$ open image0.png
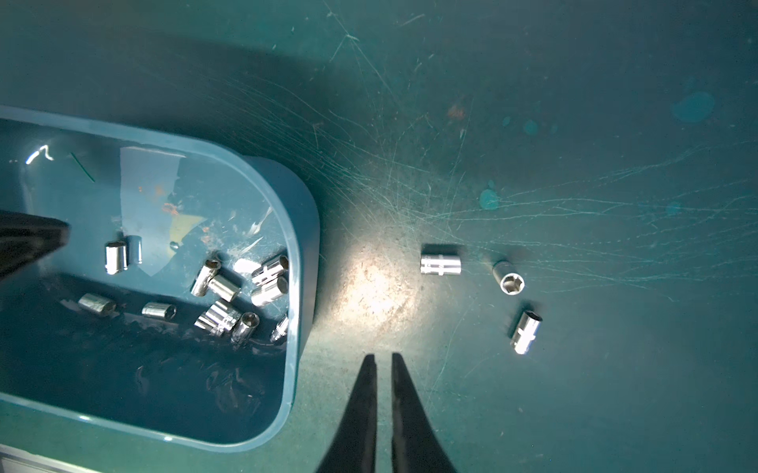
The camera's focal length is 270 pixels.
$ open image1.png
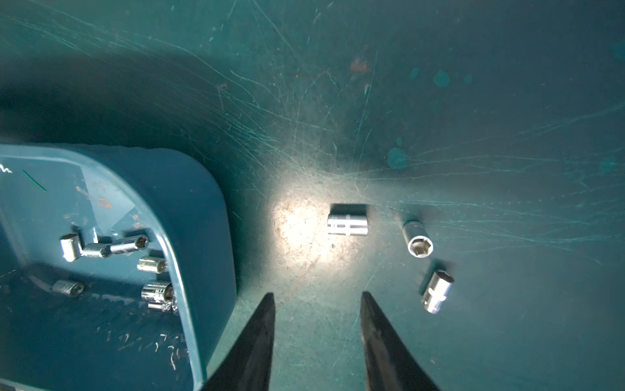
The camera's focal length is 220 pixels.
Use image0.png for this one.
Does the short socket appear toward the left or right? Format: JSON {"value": "left"}
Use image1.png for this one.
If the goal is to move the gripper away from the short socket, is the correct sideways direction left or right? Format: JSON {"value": "left"}
